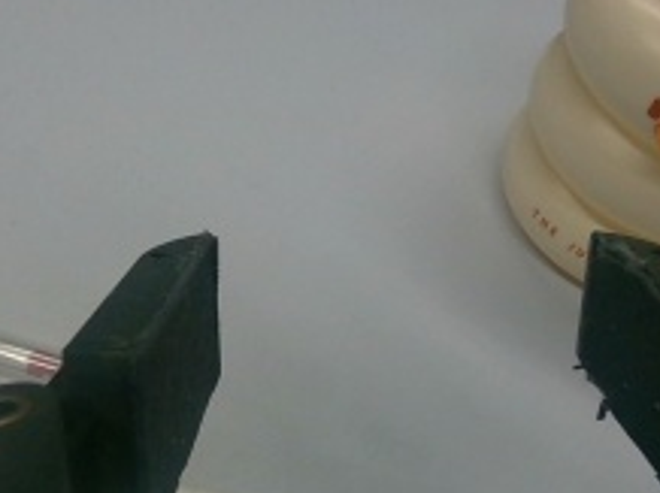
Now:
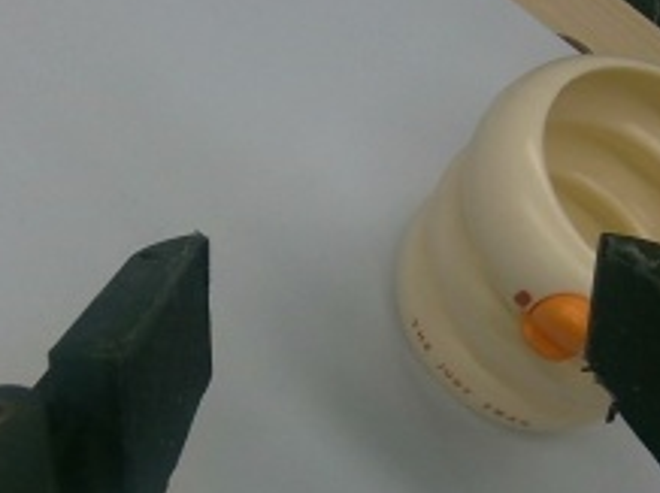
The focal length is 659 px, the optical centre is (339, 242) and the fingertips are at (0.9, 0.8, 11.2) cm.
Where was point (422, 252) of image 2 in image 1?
[528, 143]
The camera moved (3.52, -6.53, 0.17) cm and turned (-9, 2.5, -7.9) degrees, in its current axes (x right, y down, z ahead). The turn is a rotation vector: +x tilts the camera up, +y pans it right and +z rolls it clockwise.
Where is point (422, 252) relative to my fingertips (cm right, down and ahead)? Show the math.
Match in image 1: (528, 143)
Lens distortion: small
With the camera's turn undone = (528, 143) rotated by (9, -2.5, 7.9) degrees = (522, 62)
Shift in y = 62 - 252 = -190 px
Pixels from centre = 62 - 242 = -180 px
Depth = (focal length · move down - pixels from centre · move ahead) / shift = (659 · (-6.53) - (-180) · 0.17) / (-190) = (-4303.27 - (-30.6)) / (-190) = -4272.67 / (-190) = 22.5 cm
Right of the camera = (x - centre x) · depth / focal length = (422 - 339) · 22.5 / 659 = 2.8 cm
Down from the camera = (y - centre y) · depth / focal length = (252 - 242) · 22.5 / 659 = 0.3 cm
Offset = (right, down, depth) - fingertips = (2.8, 0.3, 22.5) - (0.9, 0.8, 11.2) = (1.9, -0.5, 11.3) cm
Between the fingers? no
